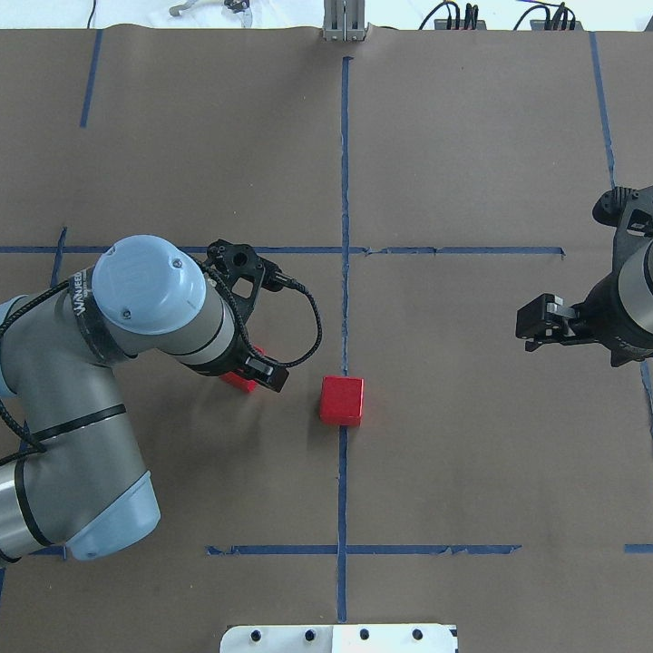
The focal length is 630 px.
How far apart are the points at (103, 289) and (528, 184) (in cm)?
66.2
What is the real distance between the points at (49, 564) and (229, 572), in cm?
21.2
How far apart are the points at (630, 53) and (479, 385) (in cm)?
62.3
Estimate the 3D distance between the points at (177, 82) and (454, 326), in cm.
58.1
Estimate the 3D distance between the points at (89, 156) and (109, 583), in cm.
60.1
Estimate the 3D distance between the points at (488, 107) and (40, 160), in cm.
68.1
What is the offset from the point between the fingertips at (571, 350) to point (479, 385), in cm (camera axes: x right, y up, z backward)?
-6.6, -5.2, -16.3
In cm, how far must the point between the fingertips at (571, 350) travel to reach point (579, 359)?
19.7
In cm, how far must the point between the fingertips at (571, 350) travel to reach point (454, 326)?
21.7
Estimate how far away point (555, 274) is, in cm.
89.0
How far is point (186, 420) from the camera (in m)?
0.812
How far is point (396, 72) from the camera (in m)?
1.016
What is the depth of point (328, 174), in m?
0.941
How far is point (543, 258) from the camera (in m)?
0.898
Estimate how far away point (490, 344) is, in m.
0.852
